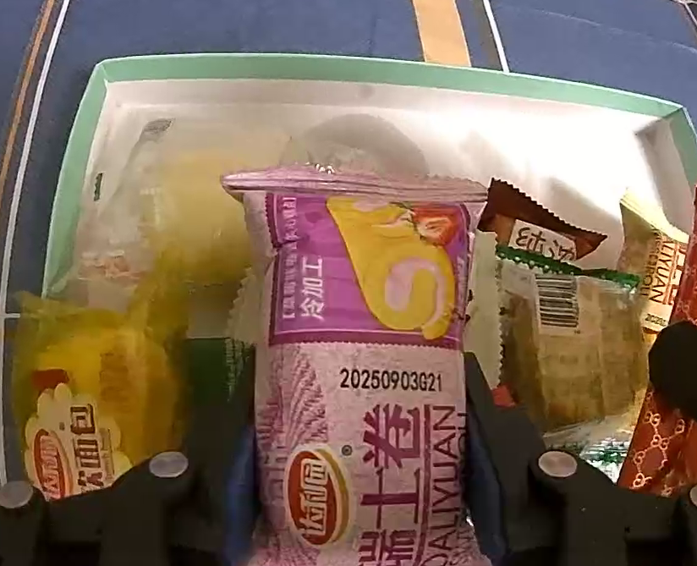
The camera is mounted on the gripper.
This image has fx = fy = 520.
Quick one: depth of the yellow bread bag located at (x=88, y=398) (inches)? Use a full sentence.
The estimated depth of the yellow bread bag located at (x=88, y=398) from the camera is 4.4 inches.
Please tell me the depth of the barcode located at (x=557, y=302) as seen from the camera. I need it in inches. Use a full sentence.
The camera is separated from the barcode located at (x=557, y=302) by 6.4 inches.
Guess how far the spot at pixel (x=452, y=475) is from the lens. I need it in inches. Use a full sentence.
Measured from the camera, the spot at pixel (x=452, y=475) is 3.6 inches away.
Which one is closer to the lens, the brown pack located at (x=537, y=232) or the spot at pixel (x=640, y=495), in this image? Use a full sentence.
In the depth comparison of the brown pack located at (x=537, y=232) and the spot at pixel (x=640, y=495), the closer one is the spot at pixel (x=640, y=495).
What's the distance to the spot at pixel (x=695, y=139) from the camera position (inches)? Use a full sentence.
Along the camera's viewing axis, the spot at pixel (x=695, y=139) is 8.6 inches out.
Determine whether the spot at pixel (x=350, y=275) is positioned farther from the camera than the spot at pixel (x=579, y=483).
Yes
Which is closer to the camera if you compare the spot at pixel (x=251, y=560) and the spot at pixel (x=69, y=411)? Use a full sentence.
From the camera's viewpoint, the closer of the spot at pixel (x=251, y=560) and the spot at pixel (x=69, y=411) is the spot at pixel (x=251, y=560).
